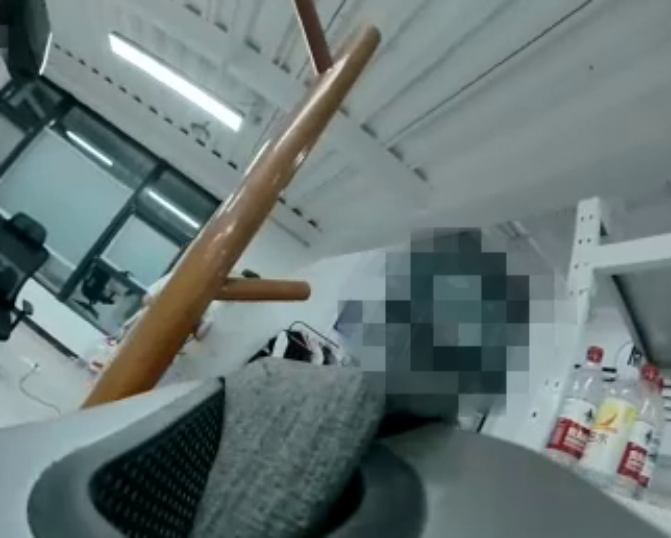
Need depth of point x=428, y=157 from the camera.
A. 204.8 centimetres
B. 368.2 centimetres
A
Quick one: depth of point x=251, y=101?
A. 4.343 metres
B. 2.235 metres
B
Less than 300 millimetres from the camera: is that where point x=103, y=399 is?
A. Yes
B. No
A
